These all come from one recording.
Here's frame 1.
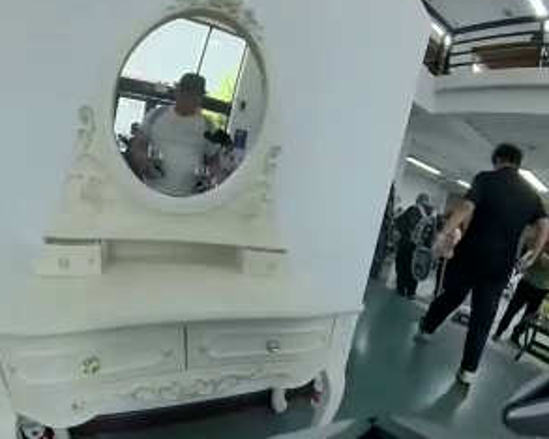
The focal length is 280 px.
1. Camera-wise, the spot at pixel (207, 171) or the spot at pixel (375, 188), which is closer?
spot at pixel (207, 171)
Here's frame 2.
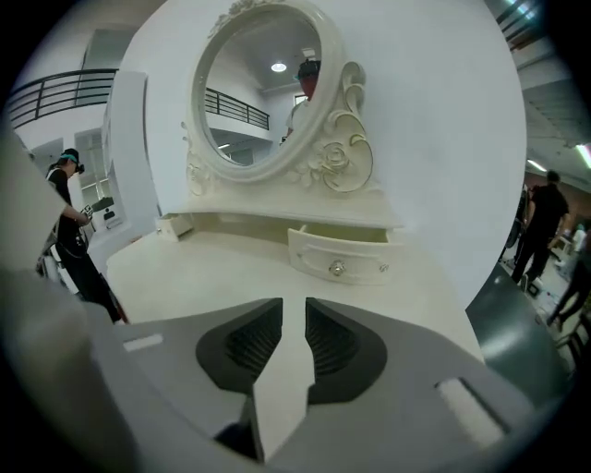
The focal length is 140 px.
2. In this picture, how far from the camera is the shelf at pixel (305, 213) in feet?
0.9
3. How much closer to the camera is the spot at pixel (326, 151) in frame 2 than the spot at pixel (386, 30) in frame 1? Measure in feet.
3.0
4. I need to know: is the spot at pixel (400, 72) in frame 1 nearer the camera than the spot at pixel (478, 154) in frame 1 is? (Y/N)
Y
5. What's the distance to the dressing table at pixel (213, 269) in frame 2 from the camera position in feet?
0.9
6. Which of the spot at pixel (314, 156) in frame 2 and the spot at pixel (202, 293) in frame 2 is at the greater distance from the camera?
spot at pixel (314, 156) in frame 2
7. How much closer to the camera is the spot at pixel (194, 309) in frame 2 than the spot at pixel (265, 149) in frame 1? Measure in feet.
2.9
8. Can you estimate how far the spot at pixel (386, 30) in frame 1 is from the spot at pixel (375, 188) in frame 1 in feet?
2.5
